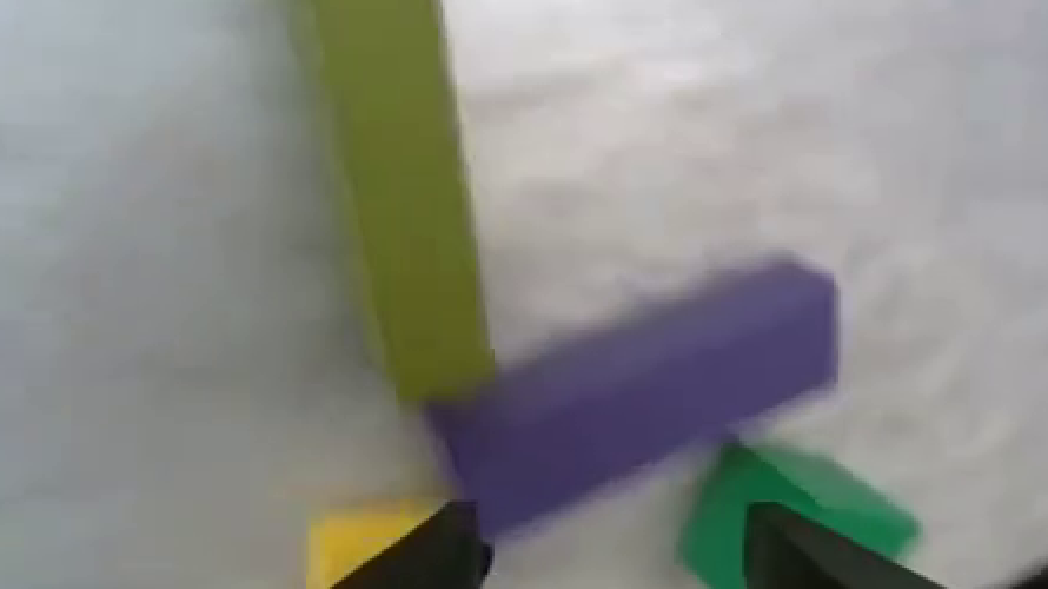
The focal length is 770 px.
> As the camera sees it, on which side, right or left, is the green cube at (x=773, y=474) free to be touched without a sideways swipe also catching the green bar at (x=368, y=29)?
Right.
> If I want to set a napkin beside the green bar on the side facing the green cube at (x=773, y=474), which side of the green bar is that in the image, right or left?
Right.
> If a level laser beam moves upward across the image from its bottom, which of the purple block at (x=646, y=387) or the green bar does it cross first?
The purple block.
> Sorting items by how far they are from the camera, closest first, does the green bar come after the purple block at (x=646, y=387)?
No.
